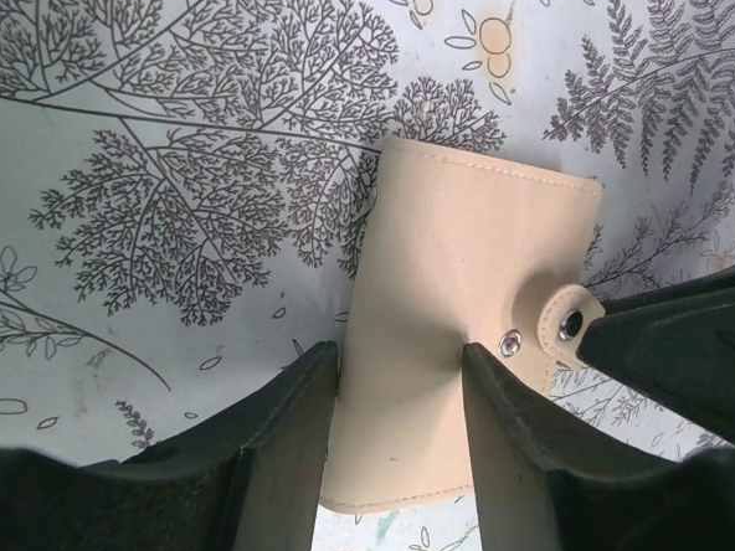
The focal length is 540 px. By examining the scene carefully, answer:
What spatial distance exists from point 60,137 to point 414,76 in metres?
0.084

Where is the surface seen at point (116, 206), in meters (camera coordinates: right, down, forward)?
(-0.055, -0.015, 0.121)

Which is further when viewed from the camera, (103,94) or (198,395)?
(198,395)

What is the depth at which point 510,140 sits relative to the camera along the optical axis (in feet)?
0.526

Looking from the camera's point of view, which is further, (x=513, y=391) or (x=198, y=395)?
(x=198, y=395)

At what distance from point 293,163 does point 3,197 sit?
61 mm

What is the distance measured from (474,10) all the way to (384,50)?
0.030m

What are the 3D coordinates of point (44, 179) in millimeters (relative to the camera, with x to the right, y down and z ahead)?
(-66, -20, 114)

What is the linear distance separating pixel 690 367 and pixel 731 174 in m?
0.122

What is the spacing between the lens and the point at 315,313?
0.148 metres

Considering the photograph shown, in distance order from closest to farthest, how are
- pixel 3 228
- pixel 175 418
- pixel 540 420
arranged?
pixel 540 420, pixel 3 228, pixel 175 418

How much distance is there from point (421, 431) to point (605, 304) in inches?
3.11

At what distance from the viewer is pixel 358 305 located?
14.2 centimetres

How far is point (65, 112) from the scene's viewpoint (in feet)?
0.370

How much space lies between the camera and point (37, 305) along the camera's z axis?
12.0 cm

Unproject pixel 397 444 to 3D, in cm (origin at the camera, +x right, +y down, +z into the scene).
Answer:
(0.9, 4.8, 14.9)

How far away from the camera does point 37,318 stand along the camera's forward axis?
0.120 metres

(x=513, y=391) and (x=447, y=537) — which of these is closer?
(x=513, y=391)

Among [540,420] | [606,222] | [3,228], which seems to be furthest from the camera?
[606,222]

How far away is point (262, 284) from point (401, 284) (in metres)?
0.036

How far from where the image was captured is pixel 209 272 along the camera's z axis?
5.23 inches

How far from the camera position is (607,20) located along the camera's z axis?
164mm

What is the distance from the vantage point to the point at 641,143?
0.604 feet
